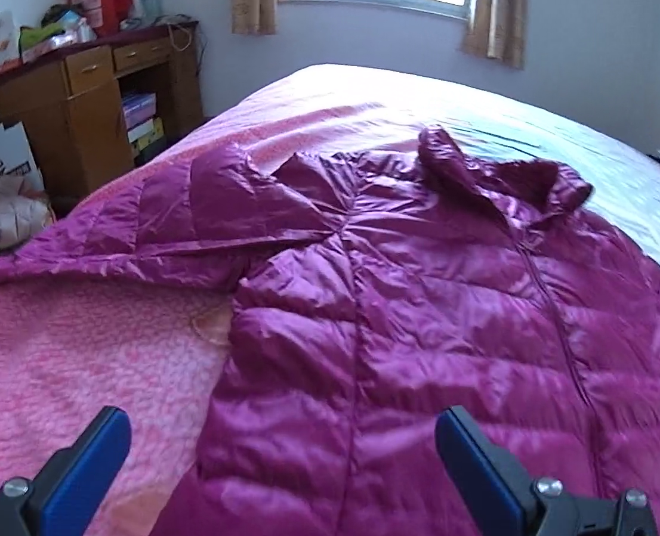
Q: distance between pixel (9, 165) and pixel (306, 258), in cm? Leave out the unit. 150.0
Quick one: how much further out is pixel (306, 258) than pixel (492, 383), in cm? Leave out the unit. 4.7
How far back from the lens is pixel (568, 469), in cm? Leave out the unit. 12.3
